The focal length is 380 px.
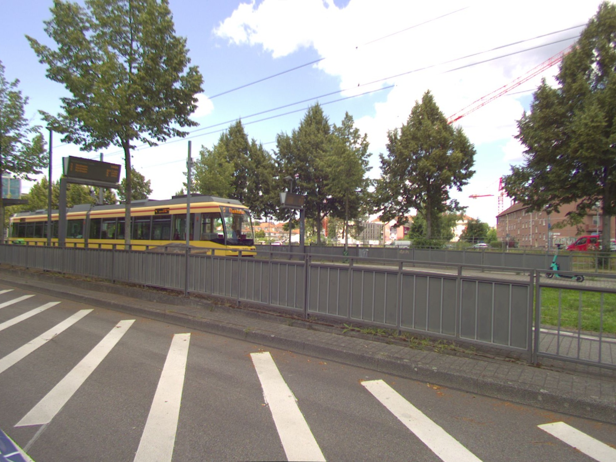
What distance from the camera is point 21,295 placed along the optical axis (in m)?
9.41

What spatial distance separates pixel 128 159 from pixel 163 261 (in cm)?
329

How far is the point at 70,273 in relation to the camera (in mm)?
10236

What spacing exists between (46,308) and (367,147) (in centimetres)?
1488

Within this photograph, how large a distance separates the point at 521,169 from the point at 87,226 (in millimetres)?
27926

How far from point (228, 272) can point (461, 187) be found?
2558 centimetres

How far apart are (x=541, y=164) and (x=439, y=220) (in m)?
7.81

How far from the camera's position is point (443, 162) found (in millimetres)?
27084

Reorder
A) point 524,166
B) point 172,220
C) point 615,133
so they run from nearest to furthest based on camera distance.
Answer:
point 172,220 < point 615,133 < point 524,166

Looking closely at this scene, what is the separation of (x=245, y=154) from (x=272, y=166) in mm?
7346

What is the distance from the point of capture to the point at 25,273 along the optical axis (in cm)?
1173

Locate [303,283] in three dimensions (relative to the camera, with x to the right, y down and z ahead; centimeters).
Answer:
(-8, 75, 570)

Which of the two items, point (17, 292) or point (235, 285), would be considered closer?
point (235, 285)

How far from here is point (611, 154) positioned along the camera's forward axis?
21303 millimetres

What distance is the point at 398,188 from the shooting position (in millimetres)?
28401

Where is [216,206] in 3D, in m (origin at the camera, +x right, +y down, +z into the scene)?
(-4.08, -1.07, 16.87)

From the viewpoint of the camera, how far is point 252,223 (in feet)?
59.4

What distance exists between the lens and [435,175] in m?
27.4

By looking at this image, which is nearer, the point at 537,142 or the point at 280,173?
the point at 537,142

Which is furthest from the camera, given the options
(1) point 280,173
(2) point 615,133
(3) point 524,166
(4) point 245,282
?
(1) point 280,173

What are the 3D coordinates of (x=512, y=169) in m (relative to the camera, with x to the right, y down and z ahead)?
(13.44, -3.95, 26.21)

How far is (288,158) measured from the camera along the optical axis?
32876 mm

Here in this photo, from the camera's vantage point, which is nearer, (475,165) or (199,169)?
(199,169)
